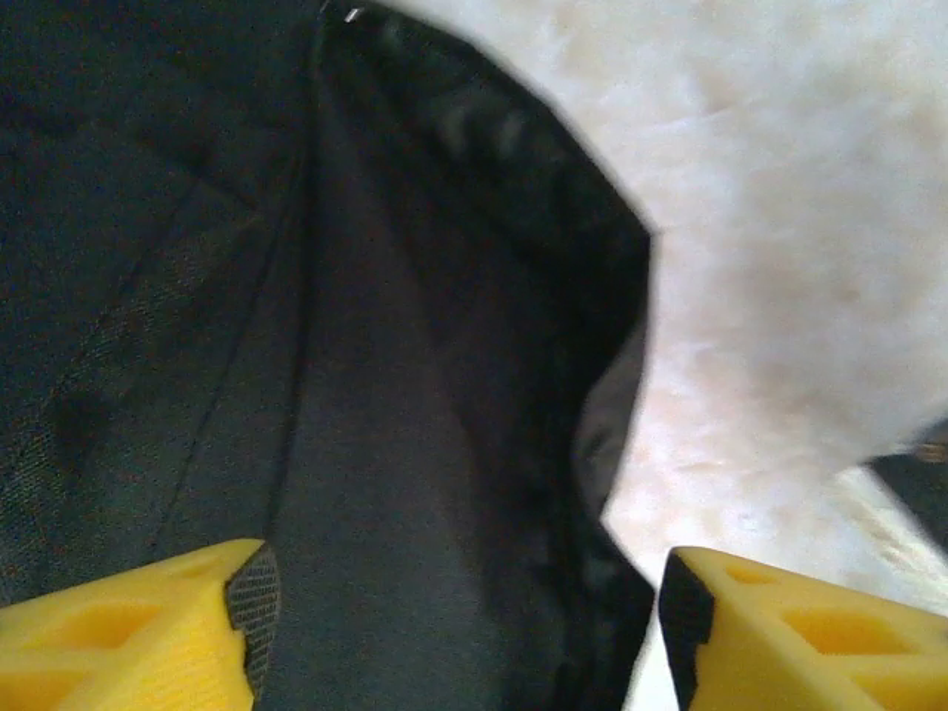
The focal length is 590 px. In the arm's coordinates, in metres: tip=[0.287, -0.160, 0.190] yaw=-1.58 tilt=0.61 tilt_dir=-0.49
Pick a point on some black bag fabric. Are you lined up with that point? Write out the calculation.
Black bag fabric: pixel (323, 288)
Going straight down, the gripper lands at: (350, 467)
Offset right in the picture ≈ -0.013 m
Offset up in the picture ≈ 0.077 m
Picture right, in the arm's axes = (cos(yaw), sin(yaw)) = (cos(-1.58), sin(-1.58)) = (-0.009, -1.000)
Picture up, in the arm's axes = (-sin(yaw), cos(yaw)) = (1.000, -0.009)
Move = offset right × picture right + offset up × picture up = -0.013 × (-0.009, -1.000) + 0.077 × (1.000, -0.009) = (0.077, 0.012) m
Target = tip + move = (0.287, -0.160) + (0.077, 0.012) = (0.364, -0.148) m
Distance to move = √(0.077² + 0.012²) = 0.078 m
Lined up (within 0.02 m)? 0.078 ≥ 0.02, so no
